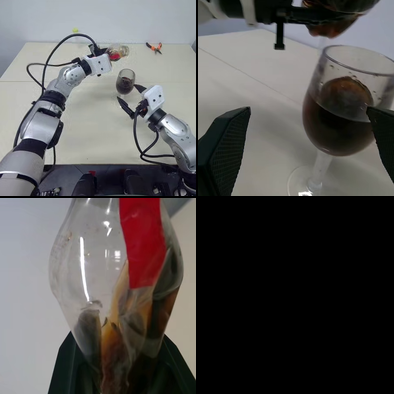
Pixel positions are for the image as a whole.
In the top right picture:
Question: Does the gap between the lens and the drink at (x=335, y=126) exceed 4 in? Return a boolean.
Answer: true

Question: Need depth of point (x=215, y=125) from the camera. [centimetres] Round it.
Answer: Roughly 7 cm.

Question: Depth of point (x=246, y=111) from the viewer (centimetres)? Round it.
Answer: Close to 9 cm.

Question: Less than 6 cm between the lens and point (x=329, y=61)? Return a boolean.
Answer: false

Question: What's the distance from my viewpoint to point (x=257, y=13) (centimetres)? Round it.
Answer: 18 cm from the camera.

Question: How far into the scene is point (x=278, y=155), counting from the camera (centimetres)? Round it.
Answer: Close to 26 cm.

